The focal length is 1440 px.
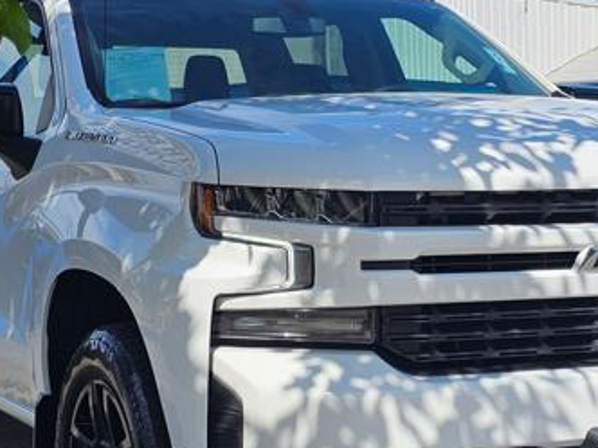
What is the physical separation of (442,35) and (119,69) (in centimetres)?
153

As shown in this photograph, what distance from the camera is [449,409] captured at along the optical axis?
3.51 meters

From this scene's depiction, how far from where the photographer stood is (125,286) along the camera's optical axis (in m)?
3.94

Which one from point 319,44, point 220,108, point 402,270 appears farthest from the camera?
point 319,44

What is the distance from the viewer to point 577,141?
3.88 m

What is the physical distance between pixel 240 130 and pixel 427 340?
79cm

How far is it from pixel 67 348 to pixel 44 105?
0.90m

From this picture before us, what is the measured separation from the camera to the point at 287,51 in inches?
205

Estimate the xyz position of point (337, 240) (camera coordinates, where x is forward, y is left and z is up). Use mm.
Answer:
(3547, -96, -40)

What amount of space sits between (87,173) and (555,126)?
1418 mm

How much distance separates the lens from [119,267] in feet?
13.1

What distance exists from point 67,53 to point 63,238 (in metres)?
0.84

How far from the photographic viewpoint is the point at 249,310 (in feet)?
11.7

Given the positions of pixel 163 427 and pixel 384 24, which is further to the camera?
pixel 384 24

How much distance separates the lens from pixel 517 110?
4337 mm

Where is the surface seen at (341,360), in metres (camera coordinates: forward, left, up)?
(3.54, -0.10, -0.34)

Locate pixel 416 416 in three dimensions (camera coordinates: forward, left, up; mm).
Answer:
(3495, -288, -471)

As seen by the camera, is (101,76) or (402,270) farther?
(101,76)

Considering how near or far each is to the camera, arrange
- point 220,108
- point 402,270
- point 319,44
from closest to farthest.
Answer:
point 402,270, point 220,108, point 319,44

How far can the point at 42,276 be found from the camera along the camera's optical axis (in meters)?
4.58

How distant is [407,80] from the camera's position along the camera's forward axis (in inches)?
208

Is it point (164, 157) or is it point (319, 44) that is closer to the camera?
point (164, 157)

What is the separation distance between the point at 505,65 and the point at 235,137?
2.16m
